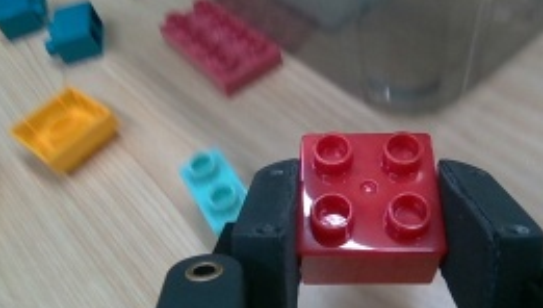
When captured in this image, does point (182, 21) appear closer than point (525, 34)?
No

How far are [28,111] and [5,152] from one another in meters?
0.025

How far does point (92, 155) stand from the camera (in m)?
0.202

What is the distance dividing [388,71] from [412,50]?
15 millimetres

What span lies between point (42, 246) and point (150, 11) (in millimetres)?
147

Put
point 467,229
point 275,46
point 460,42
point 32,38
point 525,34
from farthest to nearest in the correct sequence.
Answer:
point 32,38 → point 275,46 → point 525,34 → point 460,42 → point 467,229

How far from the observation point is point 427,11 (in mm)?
134

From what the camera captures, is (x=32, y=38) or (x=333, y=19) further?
(x=32, y=38)

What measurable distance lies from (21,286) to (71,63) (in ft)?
0.408

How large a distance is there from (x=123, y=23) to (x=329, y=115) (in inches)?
5.57

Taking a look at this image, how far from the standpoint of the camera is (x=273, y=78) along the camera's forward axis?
0.210 meters

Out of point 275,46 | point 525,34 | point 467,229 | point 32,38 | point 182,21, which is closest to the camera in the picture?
point 467,229

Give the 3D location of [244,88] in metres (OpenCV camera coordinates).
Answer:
(-0.011, -0.029, 0.207)

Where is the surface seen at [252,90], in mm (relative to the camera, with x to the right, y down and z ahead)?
(-7, -28, 207)

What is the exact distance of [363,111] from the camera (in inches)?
7.29

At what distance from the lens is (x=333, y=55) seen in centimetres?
17.8

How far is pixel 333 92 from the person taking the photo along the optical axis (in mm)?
195

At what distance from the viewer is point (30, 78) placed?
249 millimetres

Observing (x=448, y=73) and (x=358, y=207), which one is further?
(x=448, y=73)

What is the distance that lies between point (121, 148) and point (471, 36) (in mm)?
146

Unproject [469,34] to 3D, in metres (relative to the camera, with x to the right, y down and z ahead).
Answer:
(0.066, -0.040, 0.145)

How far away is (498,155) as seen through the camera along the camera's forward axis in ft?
0.513

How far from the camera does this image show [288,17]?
0.190 metres
